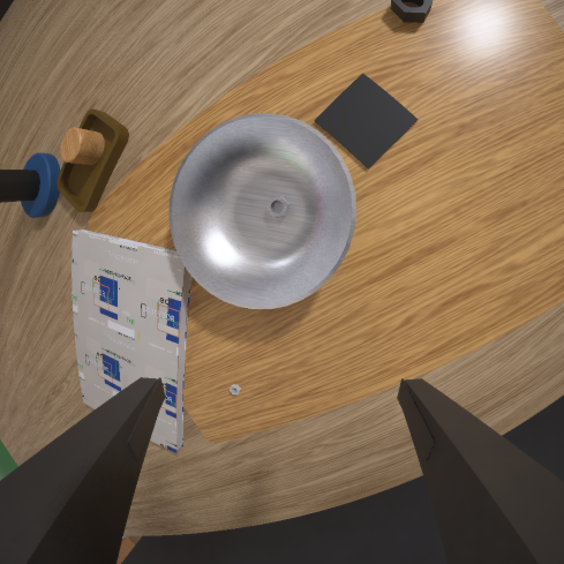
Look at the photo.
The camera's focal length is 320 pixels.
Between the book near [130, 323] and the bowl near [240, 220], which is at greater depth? The book.
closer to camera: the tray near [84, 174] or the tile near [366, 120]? The tile.
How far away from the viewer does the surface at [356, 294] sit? 260 mm.
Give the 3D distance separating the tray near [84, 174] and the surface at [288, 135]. 255 mm.
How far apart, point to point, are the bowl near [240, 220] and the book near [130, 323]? 166 mm.
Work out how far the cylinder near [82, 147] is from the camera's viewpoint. 265 mm.
